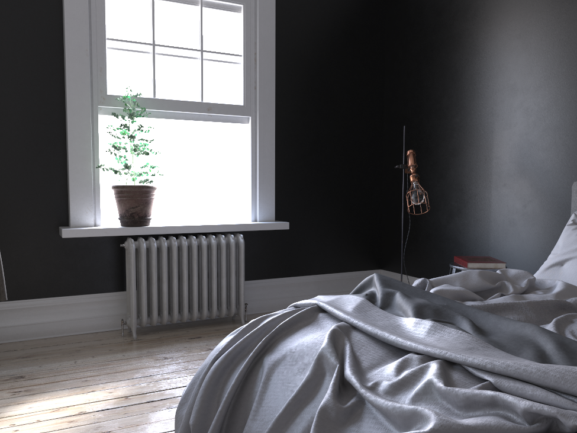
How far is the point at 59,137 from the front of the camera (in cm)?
429

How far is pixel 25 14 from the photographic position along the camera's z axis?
414 centimetres

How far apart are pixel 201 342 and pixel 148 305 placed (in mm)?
634

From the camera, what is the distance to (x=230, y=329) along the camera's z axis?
459cm

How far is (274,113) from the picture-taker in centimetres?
502

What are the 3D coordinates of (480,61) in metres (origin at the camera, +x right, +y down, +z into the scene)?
(1.66, -1.34, 4.59)

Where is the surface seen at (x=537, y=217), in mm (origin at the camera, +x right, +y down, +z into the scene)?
(1946, 10, 4110)

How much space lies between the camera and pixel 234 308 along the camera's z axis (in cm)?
466

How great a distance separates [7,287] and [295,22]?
3.55 meters

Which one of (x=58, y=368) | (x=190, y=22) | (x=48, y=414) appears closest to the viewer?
(x=48, y=414)

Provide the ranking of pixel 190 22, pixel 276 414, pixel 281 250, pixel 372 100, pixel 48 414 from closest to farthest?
pixel 276 414, pixel 48 414, pixel 190 22, pixel 281 250, pixel 372 100

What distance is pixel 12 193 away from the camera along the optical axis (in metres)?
4.15

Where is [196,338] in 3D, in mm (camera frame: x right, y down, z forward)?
(-757, 1007, 4308)

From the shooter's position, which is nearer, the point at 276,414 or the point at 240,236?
the point at 276,414

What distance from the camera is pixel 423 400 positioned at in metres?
1.52

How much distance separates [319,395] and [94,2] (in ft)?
12.4

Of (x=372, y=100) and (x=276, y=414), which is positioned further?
(x=372, y=100)

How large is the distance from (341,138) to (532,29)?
206 cm

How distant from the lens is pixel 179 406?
2.37m

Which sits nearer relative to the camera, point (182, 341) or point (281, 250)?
point (182, 341)

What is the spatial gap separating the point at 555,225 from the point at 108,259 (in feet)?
11.9

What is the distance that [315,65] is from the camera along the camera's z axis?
5357 mm

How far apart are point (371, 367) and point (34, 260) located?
3375mm
